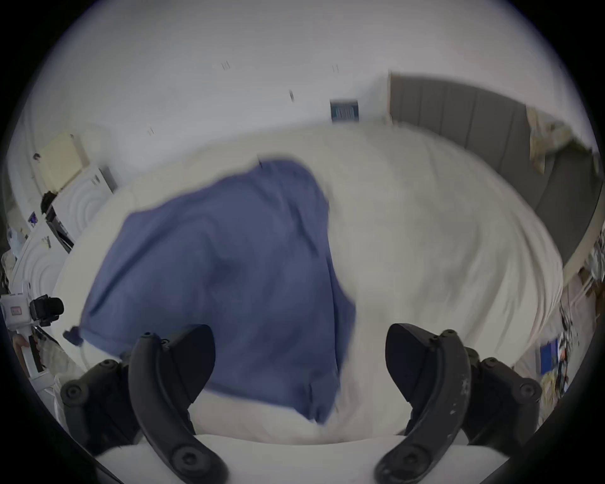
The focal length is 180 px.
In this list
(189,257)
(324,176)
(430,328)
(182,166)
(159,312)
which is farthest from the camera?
(182,166)

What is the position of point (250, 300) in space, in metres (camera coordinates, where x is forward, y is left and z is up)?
(0.225, 0.070, -0.078)

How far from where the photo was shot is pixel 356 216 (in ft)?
1.003

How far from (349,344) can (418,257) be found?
166mm

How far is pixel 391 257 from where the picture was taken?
0.244m

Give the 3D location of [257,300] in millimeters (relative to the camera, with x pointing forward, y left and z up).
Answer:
(226, 60, -77)

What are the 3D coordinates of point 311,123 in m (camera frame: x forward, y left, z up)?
(0.944, -0.054, 0.731)

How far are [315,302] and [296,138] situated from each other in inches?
26.10

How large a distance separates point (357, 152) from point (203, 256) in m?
0.496

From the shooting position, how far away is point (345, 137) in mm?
597

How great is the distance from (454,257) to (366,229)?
16.2 cm

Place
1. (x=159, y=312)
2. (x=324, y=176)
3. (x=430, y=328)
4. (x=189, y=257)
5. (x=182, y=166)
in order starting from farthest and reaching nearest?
(x=182, y=166), (x=324, y=176), (x=189, y=257), (x=159, y=312), (x=430, y=328)

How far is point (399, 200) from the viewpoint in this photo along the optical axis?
319mm

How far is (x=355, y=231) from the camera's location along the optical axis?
0.933 ft

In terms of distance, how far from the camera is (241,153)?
24.21 inches

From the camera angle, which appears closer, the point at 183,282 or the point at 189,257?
the point at 183,282

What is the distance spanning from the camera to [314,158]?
18.77 inches

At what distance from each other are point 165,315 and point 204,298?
7.7 centimetres

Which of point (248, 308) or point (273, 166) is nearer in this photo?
point (248, 308)

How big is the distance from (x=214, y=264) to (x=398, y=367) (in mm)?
278

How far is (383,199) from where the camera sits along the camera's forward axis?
1.065 ft

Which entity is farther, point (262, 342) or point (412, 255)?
point (412, 255)

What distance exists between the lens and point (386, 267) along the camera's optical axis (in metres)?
0.237
